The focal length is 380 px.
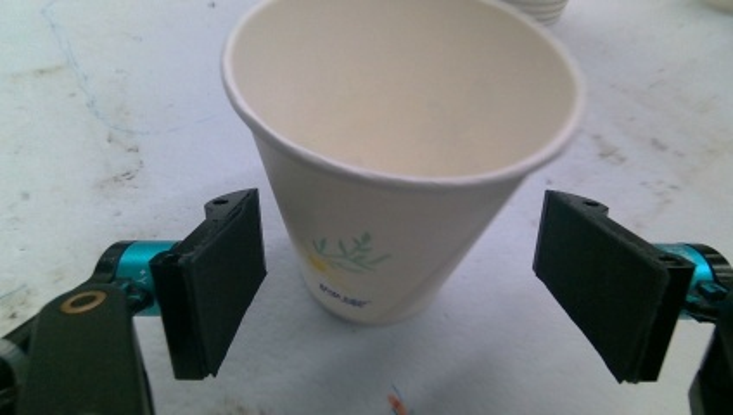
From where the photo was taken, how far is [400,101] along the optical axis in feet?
0.375

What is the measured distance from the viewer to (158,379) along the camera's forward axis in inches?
4.26

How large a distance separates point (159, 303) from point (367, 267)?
0.042 m

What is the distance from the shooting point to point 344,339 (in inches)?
4.71

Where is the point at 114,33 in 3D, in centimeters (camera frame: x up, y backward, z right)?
(10.4, -22.3, -15.1)

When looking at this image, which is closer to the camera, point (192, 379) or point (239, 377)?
point (192, 379)

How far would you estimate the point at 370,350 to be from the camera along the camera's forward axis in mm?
118

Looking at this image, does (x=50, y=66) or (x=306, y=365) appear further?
(x=50, y=66)

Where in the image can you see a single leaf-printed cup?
(401, 156)

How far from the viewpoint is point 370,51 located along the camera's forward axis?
0.347ft

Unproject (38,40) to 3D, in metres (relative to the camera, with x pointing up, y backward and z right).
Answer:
(0.095, -0.212, -0.186)

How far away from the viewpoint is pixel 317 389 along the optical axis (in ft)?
0.360

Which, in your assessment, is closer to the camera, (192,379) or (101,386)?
(101,386)

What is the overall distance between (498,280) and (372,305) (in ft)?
0.180

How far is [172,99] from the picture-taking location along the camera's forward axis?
0.616 feet

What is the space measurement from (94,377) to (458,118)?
0.099 metres

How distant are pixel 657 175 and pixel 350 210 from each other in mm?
179

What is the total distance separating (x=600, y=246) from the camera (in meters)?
0.077
